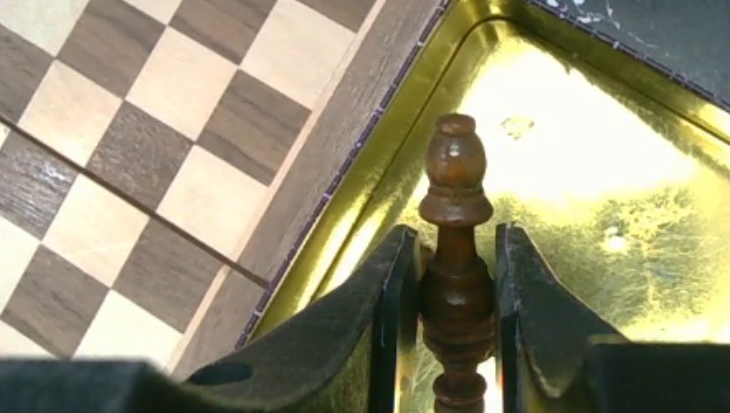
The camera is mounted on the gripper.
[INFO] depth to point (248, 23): 9.9 in
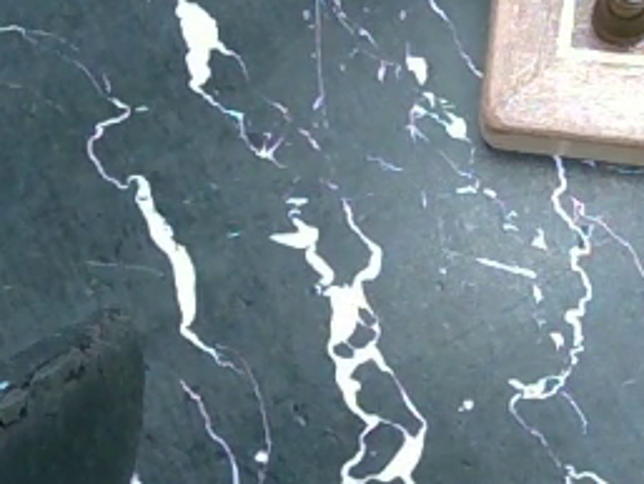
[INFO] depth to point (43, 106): 13.6 in
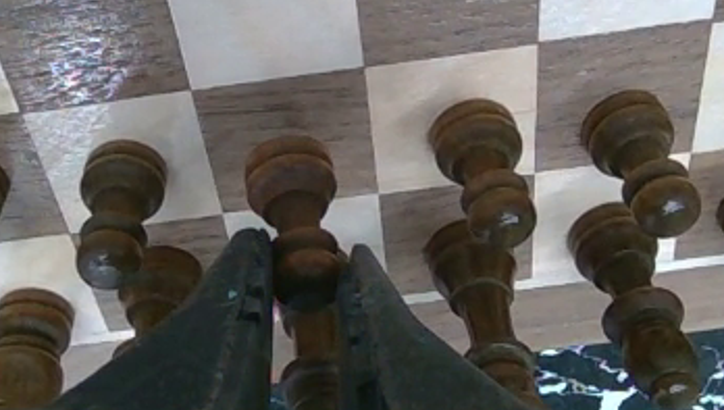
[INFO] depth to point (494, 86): 6.4 in
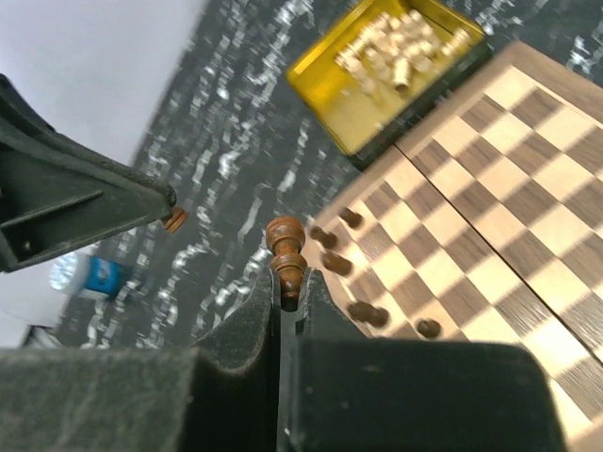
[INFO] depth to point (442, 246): 13.3 in
